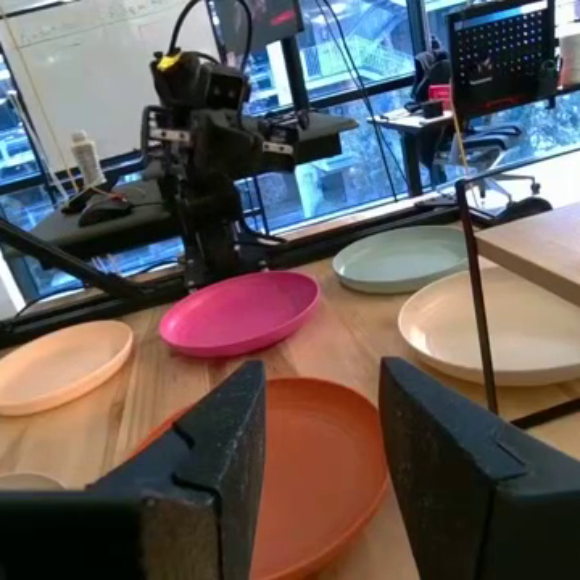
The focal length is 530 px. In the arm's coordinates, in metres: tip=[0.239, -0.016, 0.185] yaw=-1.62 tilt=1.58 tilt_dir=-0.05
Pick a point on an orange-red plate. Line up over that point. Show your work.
Orange-red plate: pixel (297, 459)
Going straight down, the gripper lands: below the picture
Offset right in the picture ~ -0.038 m
Offset up in the picture ~ 0.230 m
Picture right, in the arm's axes = (cos(yaw), sin(yaw)) = (cos(-1.62), sin(-1.62)) = (-0.049, -0.999)
Picture up, in the arm's axes = (-sin(yaw), cos(yaw)) = (0.999, -0.049)
Move = offset right * picture right + offset up * picture up = -0.038 * (-0.049, -0.999) + 0.230 * (0.999, -0.049) = (0.232, 0.027) m
New position = tip + move = (0.239, -0.016) + (0.232, 0.027) = (0.471, 0.011) m
Length of the move = sqrt(0.232**2 + 0.027**2) = 0.234 m
Lined up before the move (within 0.02 m)? 0.234 >= 0.02, so no
